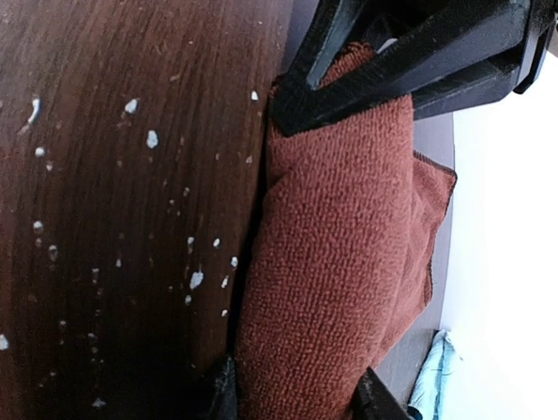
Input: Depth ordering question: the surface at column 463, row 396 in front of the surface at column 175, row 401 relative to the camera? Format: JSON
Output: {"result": false}
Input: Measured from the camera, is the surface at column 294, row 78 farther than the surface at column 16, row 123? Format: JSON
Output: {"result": true}
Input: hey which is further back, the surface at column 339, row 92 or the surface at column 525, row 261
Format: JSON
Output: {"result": "surface at column 525, row 261"}
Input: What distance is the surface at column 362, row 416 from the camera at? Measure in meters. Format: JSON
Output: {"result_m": 0.066}
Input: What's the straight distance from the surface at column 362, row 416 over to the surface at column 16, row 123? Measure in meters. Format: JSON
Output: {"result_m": 0.102}
